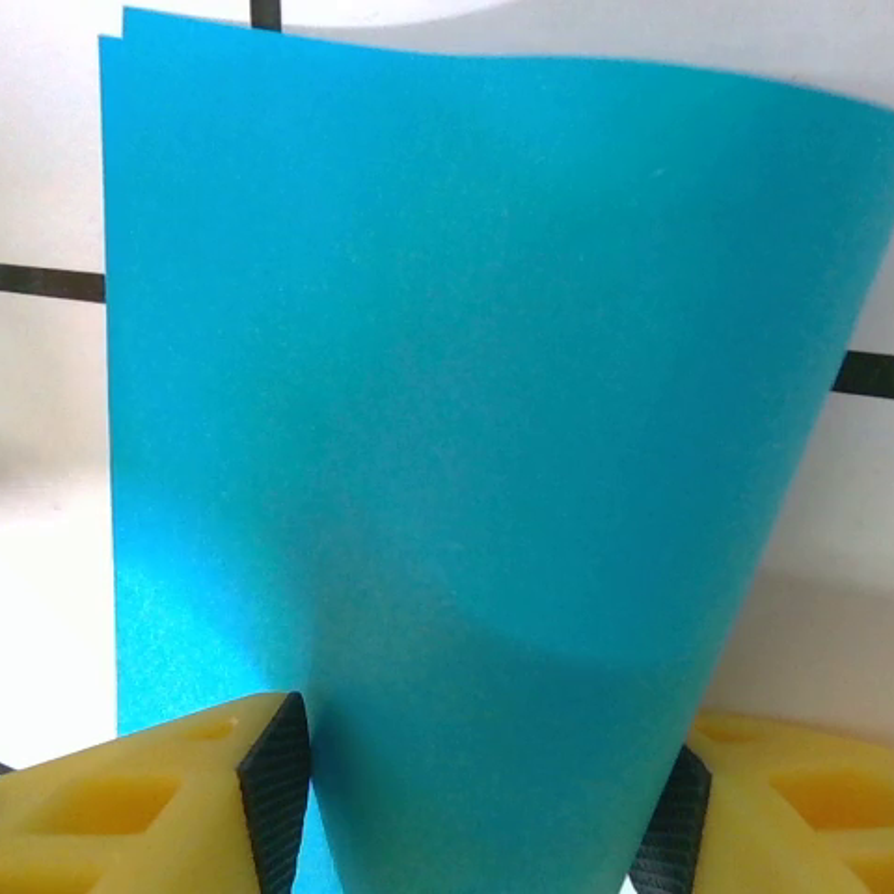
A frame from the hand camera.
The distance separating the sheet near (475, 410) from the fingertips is 5 centimeters.
